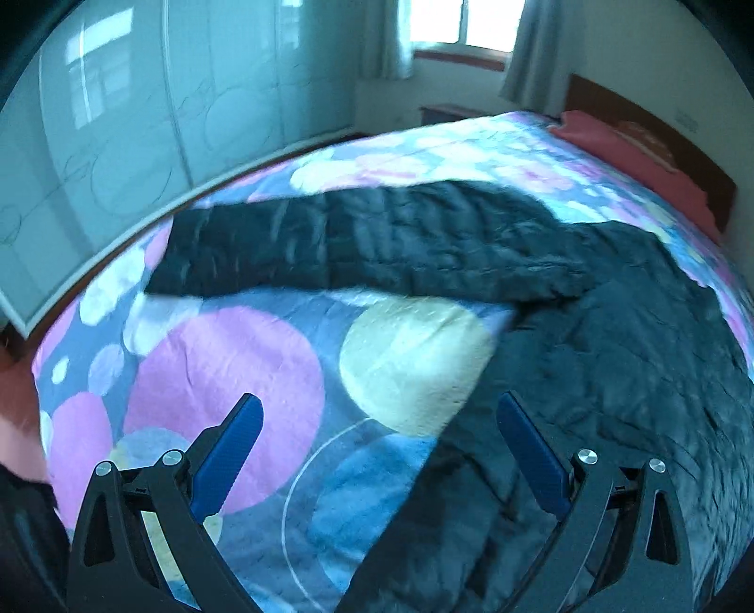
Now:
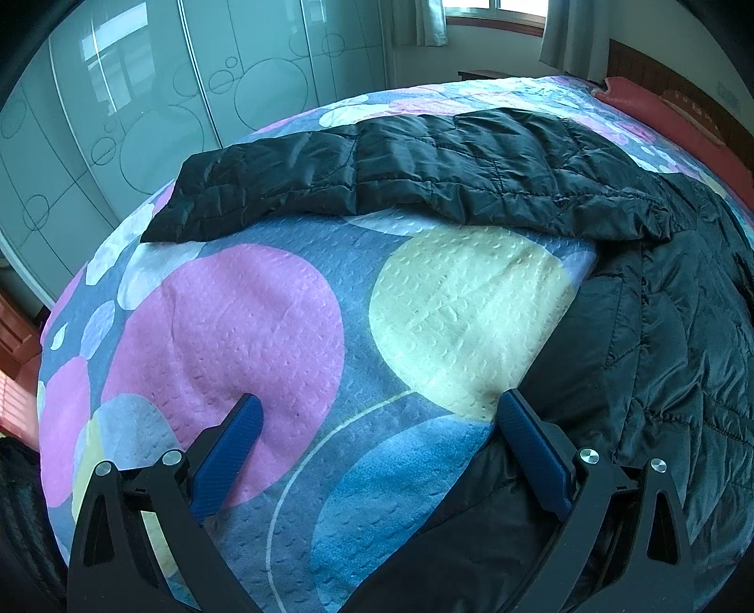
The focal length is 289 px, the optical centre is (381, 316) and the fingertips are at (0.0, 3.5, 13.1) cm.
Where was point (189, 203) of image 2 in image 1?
[185, 261]
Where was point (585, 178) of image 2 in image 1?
[511, 251]
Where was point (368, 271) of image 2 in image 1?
[337, 334]
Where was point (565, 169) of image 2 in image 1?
[495, 243]
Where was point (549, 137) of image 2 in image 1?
[487, 213]
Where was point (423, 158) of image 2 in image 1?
[380, 239]
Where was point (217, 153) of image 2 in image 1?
[205, 212]
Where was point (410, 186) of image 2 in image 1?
[368, 269]
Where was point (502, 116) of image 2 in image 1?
[448, 190]
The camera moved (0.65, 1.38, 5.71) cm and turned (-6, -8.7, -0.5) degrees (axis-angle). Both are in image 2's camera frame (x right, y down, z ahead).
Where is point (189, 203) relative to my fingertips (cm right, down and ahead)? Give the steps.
Same point in image 1: (185, 261)
Lens distortion: too large to triangulate
Depth by eye ≈ 18.2 cm
Right of the camera ≈ -15.5 cm
Down from the camera ≈ -9.1 cm
Offset = (right, down, depth) − fingertips = (-15.5, -9.1, 18.2) − (0.0, 3.5, 13.1) = (-15.5, -12.6, 5.1) cm
Is that point where the fingertips would close? no
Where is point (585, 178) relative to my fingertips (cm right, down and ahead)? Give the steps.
Same point in image 1: (511, 251)
Lens distortion: too large to triangulate
Depth by eye ≈ 14.5 cm
Right of the camera ≈ 14.1 cm
Down from the camera ≈ -9.5 cm
Offset = (right, down, depth) − fingertips = (14.1, -9.5, 14.5) − (0.0, 3.5, 13.1) = (14.1, -13.0, 1.4) cm
Is that point where the fingertips would close? no
